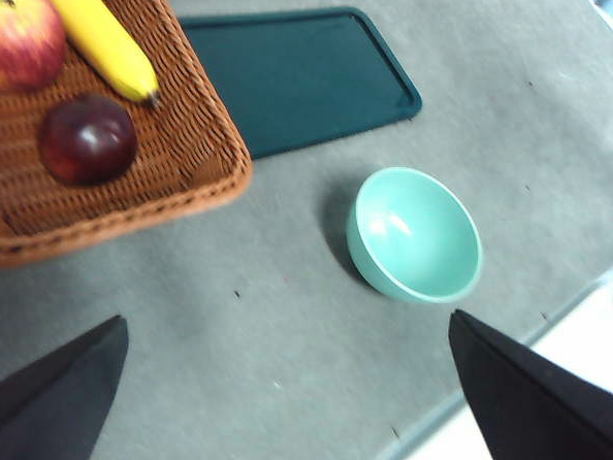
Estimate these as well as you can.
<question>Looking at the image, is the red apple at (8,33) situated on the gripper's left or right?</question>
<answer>left</answer>
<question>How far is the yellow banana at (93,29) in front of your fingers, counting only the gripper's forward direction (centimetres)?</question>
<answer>28.1 centimetres</answer>
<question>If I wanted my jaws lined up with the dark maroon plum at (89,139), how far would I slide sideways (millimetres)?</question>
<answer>left: 128 millimetres</answer>
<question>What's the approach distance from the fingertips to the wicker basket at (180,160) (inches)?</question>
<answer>10.4 inches</answer>
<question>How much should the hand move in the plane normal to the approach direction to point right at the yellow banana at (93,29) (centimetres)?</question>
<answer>left: 15.1 centimetres; up: 7.7 centimetres</answer>
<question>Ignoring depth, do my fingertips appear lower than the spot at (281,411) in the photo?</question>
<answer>no</answer>
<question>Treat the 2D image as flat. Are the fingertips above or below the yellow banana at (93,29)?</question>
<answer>below</answer>
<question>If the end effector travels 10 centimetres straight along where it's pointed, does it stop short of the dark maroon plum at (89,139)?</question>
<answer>yes</answer>
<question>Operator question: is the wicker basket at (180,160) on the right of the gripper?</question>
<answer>no</answer>
